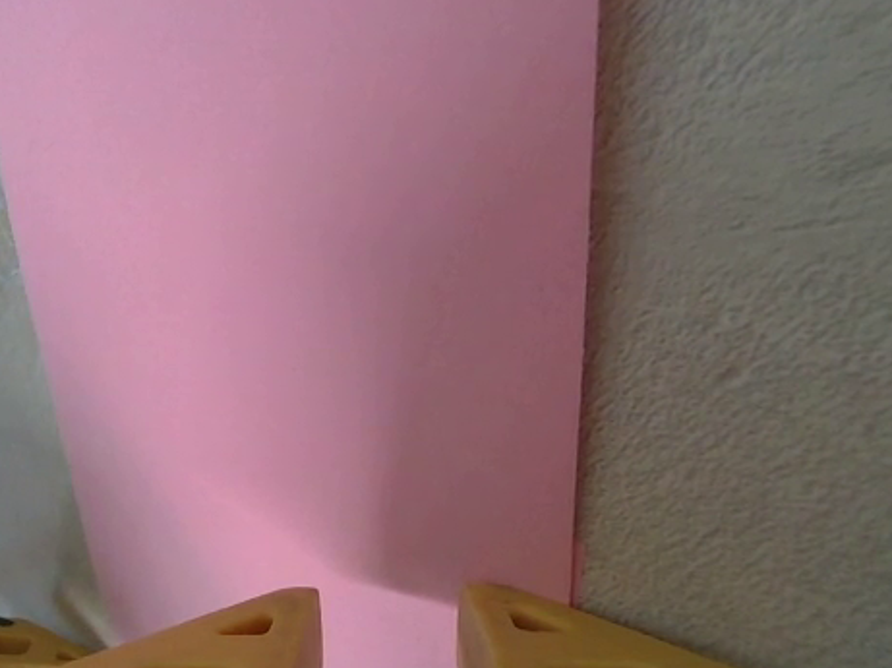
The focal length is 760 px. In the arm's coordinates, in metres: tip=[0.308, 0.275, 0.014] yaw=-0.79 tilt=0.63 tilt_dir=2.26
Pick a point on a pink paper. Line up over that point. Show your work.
Pink paper: pixel (291, 111)
Going straight down, the gripper lands at: (418, 598)
Gap right in the image ≈ -0.015 m
Gap up in the image ≈ 0.059 m
Image right, in the arm's axes = (cos(yaw), sin(yaw)) = (cos(-0.79), sin(-0.79)) = (0.704, -0.710)
Image up, in the arm's axes = (-sin(yaw), cos(yaw)) = (0.710, 0.704)
Move = gap right · image right + gap up · image up = -0.015 · (0.704, -0.710) + 0.059 · (0.710, 0.704) = (0.031, 0.052) m
Target = tip + move = (0.308, 0.275) + (0.031, 0.052) = (0.339, 0.327) m
Distance to move = √(0.031² + 0.052²) = 0.061 m
Lined up already (within 0.02 m)? 0.061 ≥ 0.02, so no
